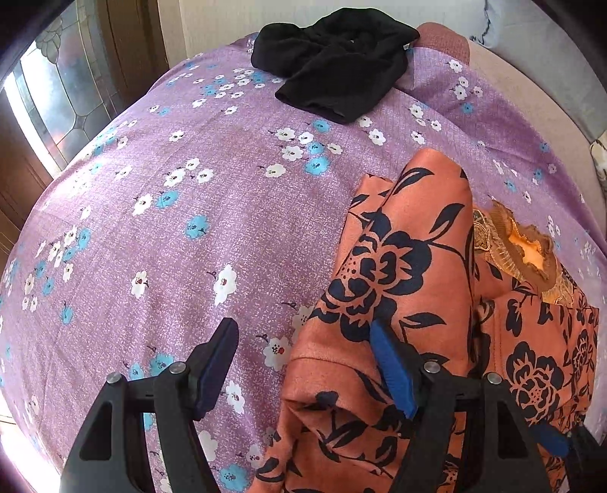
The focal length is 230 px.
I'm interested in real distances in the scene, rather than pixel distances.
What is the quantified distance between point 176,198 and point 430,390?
223 millimetres

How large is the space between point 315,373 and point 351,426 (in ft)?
0.145

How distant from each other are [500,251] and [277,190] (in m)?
0.228

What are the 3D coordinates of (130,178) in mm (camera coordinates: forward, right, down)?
(197, -193, -92)

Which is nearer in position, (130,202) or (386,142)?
(130,202)

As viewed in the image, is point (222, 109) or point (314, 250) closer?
point (314, 250)

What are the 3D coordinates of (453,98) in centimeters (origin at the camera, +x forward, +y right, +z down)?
(25.8, 25.6, -27.5)

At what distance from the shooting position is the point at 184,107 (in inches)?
10.44

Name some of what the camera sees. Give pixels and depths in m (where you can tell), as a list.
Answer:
- bed [189,227]: 0.170 m
- brown frilled neckline [523,250]
- orange floral garment [398,265]: 0.106 m

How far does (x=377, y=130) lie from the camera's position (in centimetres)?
24.7

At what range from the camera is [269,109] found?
0.840 feet

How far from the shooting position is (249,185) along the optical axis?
193 millimetres

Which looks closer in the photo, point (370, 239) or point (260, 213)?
point (370, 239)

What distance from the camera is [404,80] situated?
284mm

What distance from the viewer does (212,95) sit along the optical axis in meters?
0.278

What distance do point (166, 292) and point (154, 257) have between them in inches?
1.35

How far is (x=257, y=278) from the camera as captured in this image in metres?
0.151

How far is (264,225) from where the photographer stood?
17.3 centimetres
